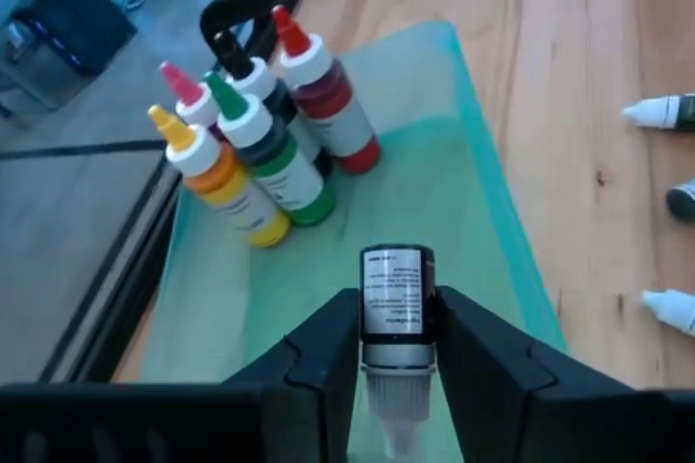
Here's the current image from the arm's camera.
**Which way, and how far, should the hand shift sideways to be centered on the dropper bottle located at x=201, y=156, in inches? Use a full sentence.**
The arm's lateral step to align the jaws with the dropper bottle located at x=201, y=156 is 3.8in left.

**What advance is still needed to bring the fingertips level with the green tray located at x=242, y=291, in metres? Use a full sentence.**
Along the gripper's pointing direction, the green tray located at x=242, y=291 lies ahead of the fingertips by 0.158m.

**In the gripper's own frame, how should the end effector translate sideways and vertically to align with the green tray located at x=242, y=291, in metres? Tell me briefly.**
The gripper should go 0.091m left and 0.077m down.

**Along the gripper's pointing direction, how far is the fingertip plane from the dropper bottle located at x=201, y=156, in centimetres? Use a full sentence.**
Along the gripper's pointing direction, the dropper bottle located at x=201, y=156 lies ahead of the fingertips by 13.1cm.

